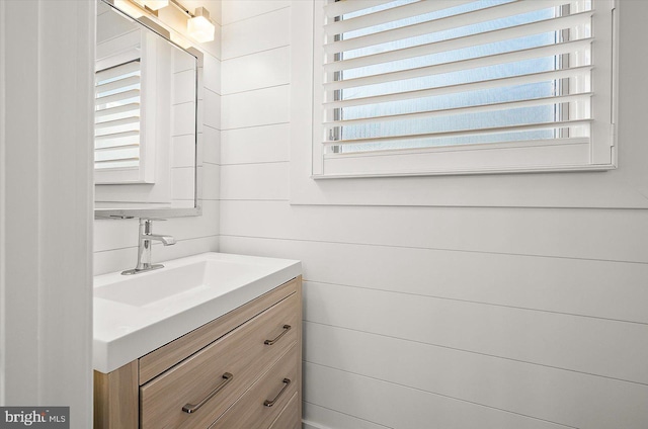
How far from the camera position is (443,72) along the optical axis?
1.04 meters

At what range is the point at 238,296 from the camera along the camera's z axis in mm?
830

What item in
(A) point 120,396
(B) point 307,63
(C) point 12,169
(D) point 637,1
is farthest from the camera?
(B) point 307,63

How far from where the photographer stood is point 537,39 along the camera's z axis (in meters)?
1.01

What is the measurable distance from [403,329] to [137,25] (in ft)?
4.48

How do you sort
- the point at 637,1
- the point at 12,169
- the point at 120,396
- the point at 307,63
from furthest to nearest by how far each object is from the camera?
the point at 307,63, the point at 637,1, the point at 120,396, the point at 12,169

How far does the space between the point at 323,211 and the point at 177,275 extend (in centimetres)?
57

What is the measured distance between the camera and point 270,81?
52.4 inches

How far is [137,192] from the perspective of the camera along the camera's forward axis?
1.08 m

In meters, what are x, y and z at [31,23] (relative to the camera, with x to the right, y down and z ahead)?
(-0.28, -0.18, 0.31)

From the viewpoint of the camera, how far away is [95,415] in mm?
530

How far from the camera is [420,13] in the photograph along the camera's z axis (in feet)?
3.49

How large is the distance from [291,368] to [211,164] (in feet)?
2.93

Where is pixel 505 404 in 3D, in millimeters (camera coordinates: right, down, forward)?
(574, 600, 1014)

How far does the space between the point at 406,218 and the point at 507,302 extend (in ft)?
1.33

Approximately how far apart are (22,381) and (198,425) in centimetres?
50

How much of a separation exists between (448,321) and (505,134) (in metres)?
0.64

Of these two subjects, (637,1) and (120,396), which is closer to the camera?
(120,396)

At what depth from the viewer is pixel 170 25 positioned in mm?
1208

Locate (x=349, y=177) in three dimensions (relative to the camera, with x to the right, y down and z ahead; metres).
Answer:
(0.09, -0.13, 1.17)

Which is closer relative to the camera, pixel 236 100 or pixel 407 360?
pixel 407 360

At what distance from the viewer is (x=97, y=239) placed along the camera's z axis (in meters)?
0.97
